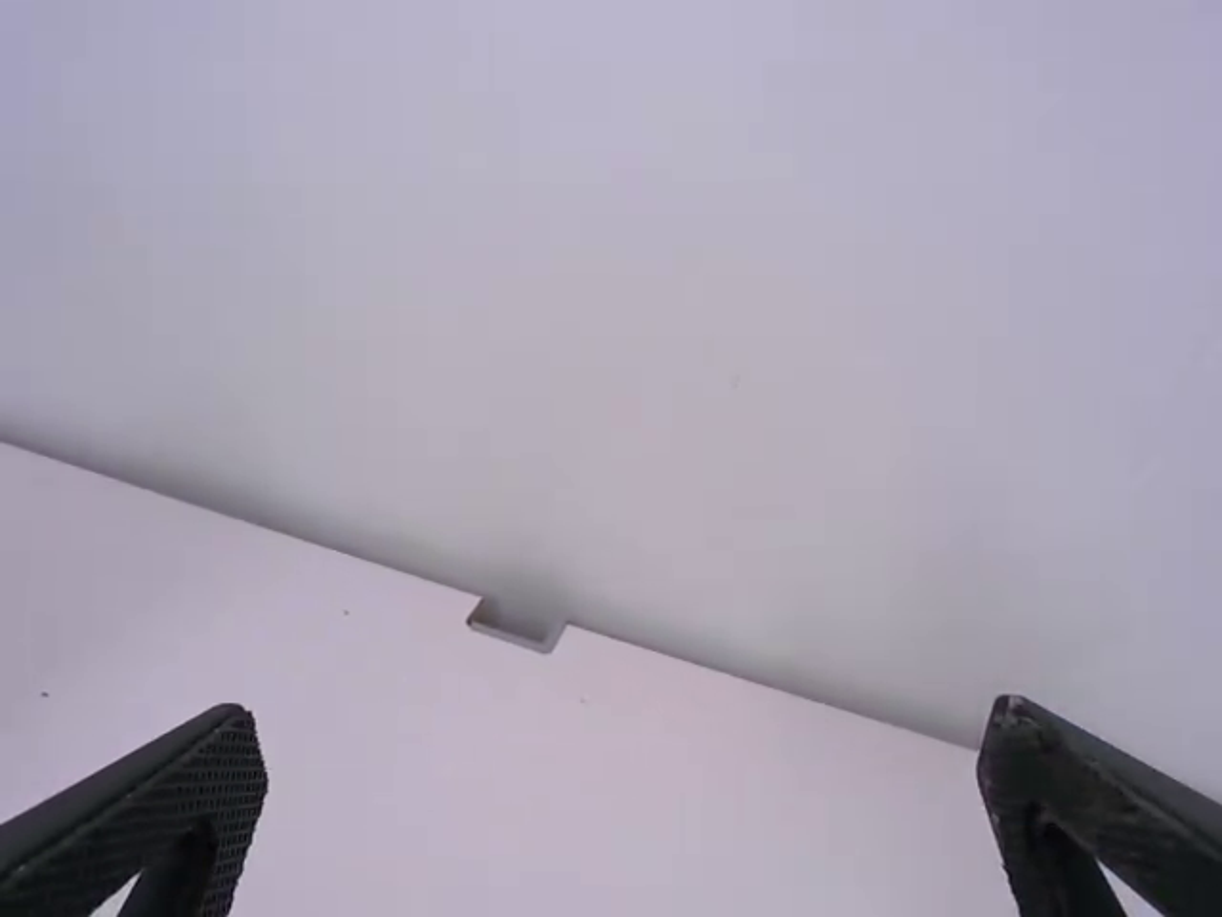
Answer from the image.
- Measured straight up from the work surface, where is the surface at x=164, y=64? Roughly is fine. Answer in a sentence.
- The surface at x=164, y=64 is 32 cm above the work surface.
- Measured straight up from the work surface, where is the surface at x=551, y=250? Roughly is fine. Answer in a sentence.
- Relative to the work surface, the height of the surface at x=551, y=250 is 25 cm.
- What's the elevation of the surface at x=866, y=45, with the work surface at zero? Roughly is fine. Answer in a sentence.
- Measured up from the work surface, the surface at x=866, y=45 is at 37 cm.
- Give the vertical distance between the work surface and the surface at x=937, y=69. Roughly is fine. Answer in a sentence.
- Measured up from the work surface, the surface at x=937, y=69 is at 36 cm.
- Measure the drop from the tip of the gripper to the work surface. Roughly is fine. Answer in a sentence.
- The fingertips are 30 cm off the work surface.
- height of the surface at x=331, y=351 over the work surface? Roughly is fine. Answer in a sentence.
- Measured up from the work surface, the surface at x=331, y=351 is at 16 cm.
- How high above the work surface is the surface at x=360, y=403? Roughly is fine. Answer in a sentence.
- Relative to the work surface, the height of the surface at x=360, y=403 is 12 cm.
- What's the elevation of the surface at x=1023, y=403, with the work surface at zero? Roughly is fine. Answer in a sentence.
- The surface at x=1023, y=403 is 22 cm above the work surface.
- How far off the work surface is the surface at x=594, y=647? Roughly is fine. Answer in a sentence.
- Relative to the work surface, the height of the surface at x=594, y=647 is 0 cm.
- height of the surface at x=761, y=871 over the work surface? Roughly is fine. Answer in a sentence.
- Measured up from the work surface, the surface at x=761, y=871 is at 0 cm.
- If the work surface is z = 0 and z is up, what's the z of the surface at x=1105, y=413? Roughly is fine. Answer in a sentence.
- Relative to the work surface, the height of the surface at x=1105, y=413 is 23 cm.
